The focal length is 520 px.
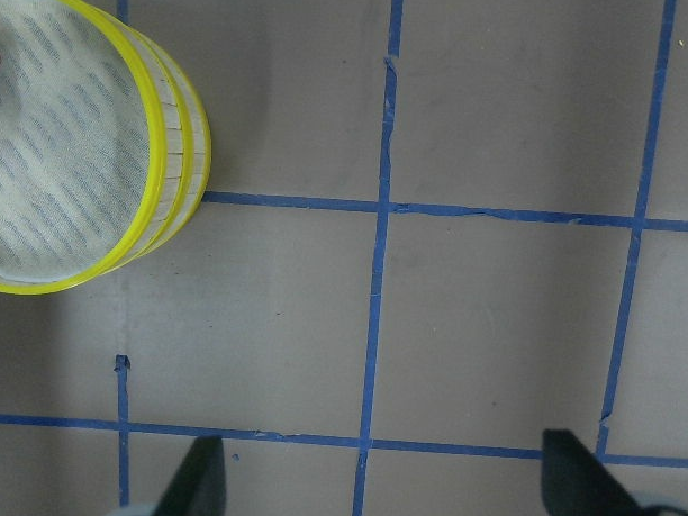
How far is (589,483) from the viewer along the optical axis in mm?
118

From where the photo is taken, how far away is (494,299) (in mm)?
497

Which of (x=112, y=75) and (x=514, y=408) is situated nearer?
(x=112, y=75)

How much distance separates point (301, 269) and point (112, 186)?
180mm

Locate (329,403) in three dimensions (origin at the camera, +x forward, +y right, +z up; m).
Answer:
(0.519, -0.014, -0.144)

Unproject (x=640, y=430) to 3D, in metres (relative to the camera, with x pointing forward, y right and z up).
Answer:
(0.517, 0.293, -0.170)

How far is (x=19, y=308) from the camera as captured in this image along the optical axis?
20.03 inches

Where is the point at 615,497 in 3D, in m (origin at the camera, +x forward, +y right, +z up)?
(0.111, 0.058, -0.051)

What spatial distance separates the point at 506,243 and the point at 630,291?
0.415 feet

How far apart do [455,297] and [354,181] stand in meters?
0.146

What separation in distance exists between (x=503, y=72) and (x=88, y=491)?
58.1 cm

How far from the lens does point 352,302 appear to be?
0.501 metres

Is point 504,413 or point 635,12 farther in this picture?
point 504,413

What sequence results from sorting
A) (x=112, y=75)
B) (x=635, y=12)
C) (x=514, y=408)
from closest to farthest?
(x=112, y=75)
(x=635, y=12)
(x=514, y=408)

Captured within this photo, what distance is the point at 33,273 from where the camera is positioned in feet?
1.320

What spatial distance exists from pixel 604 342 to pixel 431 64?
30.8cm

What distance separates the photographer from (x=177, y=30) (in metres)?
0.460

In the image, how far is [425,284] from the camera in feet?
1.628

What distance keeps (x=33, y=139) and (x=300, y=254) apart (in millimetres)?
236

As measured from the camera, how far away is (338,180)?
0.480m

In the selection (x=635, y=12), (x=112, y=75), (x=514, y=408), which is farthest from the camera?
(x=514, y=408)

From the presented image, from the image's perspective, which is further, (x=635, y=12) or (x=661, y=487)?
(x=661, y=487)

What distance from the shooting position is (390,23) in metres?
0.456
